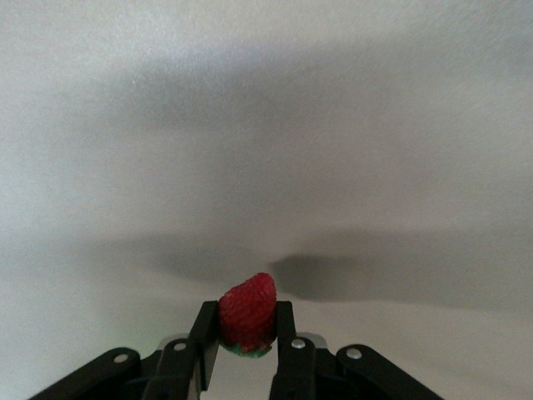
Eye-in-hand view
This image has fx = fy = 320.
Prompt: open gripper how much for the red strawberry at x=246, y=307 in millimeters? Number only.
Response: 25

